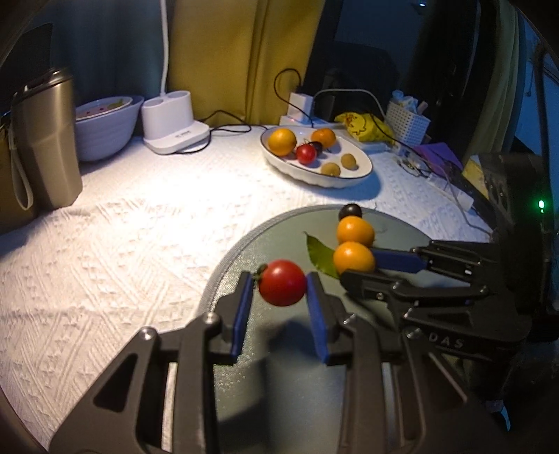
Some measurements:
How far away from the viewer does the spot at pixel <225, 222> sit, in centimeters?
Close to 20.3cm.
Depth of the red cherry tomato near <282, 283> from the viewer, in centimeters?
10.8cm from the camera.
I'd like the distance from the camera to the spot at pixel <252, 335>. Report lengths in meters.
0.130m.
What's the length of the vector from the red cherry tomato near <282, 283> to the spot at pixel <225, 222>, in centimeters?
About 11.4cm apart.
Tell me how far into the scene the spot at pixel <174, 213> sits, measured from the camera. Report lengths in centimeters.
Maybe 19.8cm.
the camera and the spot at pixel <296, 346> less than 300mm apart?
Yes
